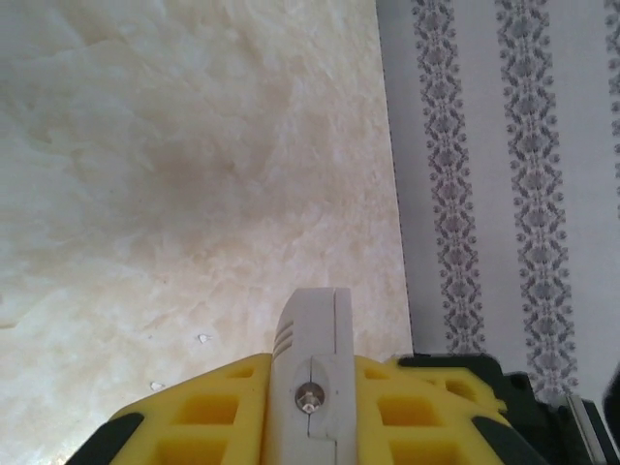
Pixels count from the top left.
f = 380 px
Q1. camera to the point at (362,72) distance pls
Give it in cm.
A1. The camera is separated from the point at (362,72) by 59 cm.

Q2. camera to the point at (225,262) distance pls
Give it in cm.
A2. The camera is separated from the point at (225,262) by 34 cm.

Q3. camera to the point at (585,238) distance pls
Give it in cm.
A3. The camera is separated from the point at (585,238) by 57 cm.

